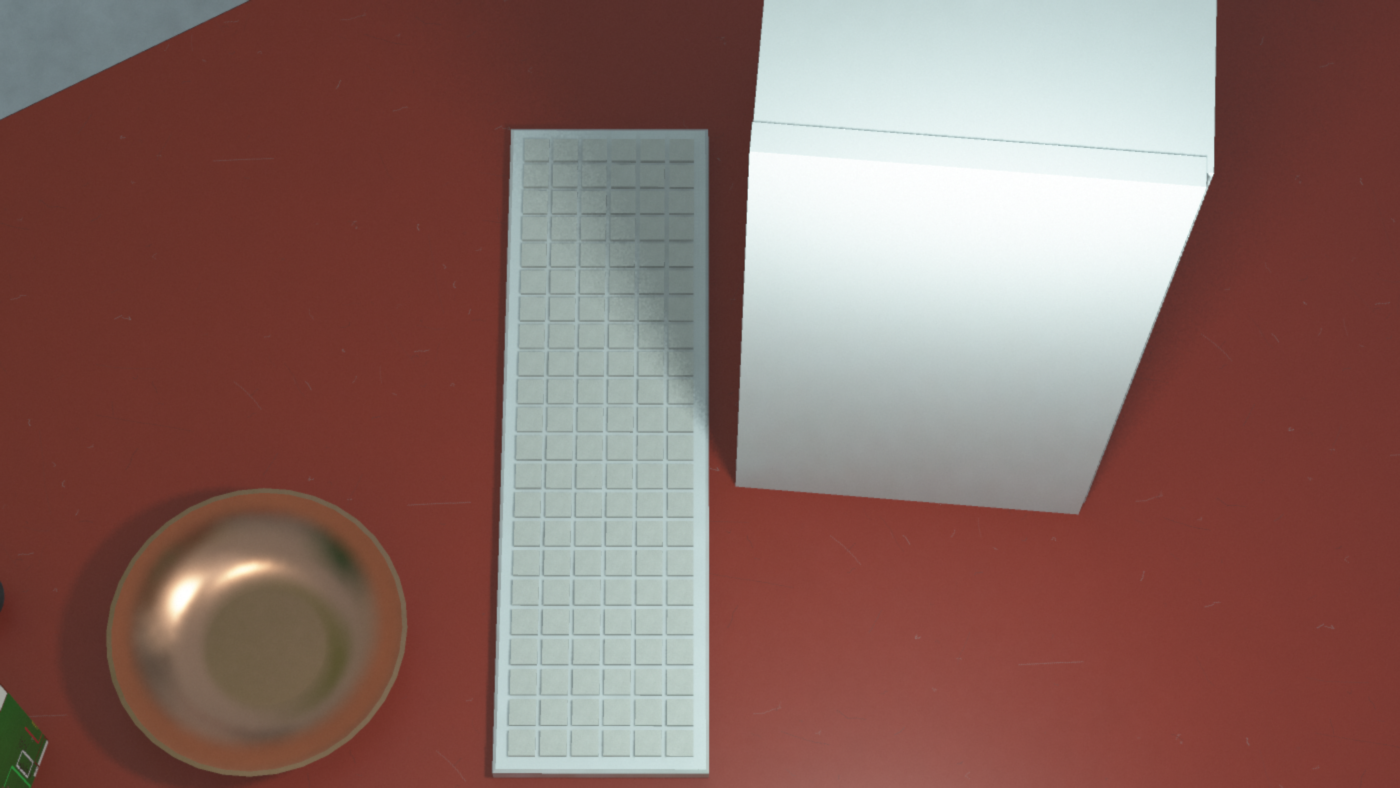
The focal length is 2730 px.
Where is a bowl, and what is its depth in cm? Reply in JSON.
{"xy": [256, 632], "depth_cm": 167.8}
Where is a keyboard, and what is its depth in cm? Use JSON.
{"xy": [605, 458], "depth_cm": 171.1}
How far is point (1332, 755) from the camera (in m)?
1.65
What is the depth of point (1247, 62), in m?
1.83
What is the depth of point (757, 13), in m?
1.85
